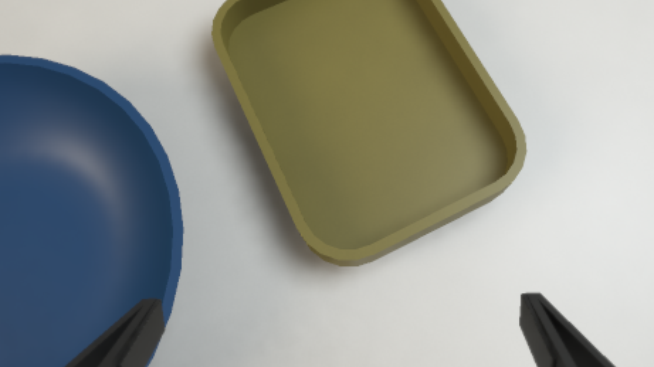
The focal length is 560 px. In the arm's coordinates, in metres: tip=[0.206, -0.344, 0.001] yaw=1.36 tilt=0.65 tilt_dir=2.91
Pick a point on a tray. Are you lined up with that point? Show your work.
Tray: at (366, 102)
Where the gripper would land, going straight down: (350, 324)
Gap right in the picture ≈ 0.006 m
Gap up in the picture ≈ 0.076 m
Picture right, in the arm's axes = (cos(yaw), sin(yaw)) = (cos(1.36), sin(1.36)) = (0.209, 0.978)
Picture up, in the arm's axes = (-sin(yaw), cos(yaw)) = (-0.978, 0.209)
Move = gap right × picture right + gap up × picture up = 0.006 × (0.209, 0.978) + 0.076 × (-0.978, 0.209) = (-0.073, 0.022) m
New position = tip + move = (0.206, -0.344) + (-0.073, 0.022) = (0.133, -0.322) m
Distance to move = √((-0.073)² + 0.022²) = 0.076 m
Lined up (within 0.02 m)? 0.076 ≥ 0.02, so no
